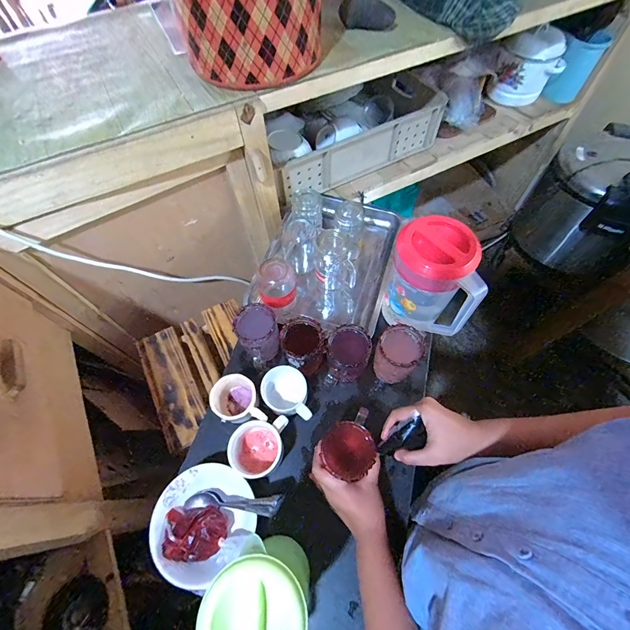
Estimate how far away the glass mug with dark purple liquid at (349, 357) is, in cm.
58.5
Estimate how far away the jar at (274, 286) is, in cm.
66.2
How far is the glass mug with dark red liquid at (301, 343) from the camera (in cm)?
59.1
